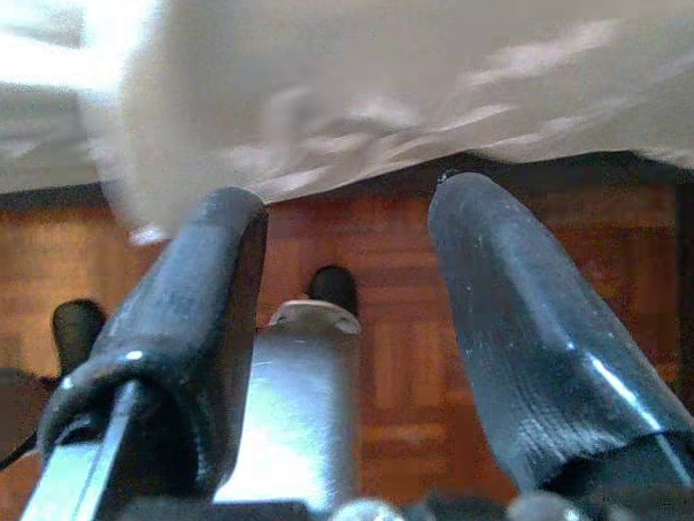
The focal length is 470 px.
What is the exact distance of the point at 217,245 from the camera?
67 mm

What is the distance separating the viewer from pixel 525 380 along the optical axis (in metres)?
0.06

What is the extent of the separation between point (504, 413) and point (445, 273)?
0.03 meters

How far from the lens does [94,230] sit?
25.31 inches

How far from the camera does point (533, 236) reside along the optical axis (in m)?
0.07

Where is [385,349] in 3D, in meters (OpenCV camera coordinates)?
(0.055, 0.130, 0.677)

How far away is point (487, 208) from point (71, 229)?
705mm

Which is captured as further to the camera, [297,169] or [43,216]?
[43,216]

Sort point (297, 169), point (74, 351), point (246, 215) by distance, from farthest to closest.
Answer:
point (74, 351)
point (297, 169)
point (246, 215)

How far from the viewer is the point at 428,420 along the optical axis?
26.90 inches

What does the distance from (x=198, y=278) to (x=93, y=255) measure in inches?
26.56

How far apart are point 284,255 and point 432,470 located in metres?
0.39

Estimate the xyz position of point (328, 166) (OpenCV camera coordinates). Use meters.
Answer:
(-0.011, -0.051, 0.251)

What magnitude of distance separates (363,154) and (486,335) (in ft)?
0.62

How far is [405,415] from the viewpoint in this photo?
2.239ft

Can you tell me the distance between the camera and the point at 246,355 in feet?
0.24

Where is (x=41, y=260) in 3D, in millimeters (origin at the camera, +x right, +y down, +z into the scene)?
(-435, 0, 644)

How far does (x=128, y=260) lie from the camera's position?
2.115 ft

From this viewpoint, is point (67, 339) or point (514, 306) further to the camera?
point (67, 339)

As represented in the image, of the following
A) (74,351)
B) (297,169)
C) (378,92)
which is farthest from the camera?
(74,351)

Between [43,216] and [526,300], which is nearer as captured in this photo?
[526,300]

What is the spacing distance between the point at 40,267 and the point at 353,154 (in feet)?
1.96

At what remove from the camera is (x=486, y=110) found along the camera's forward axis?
224 millimetres
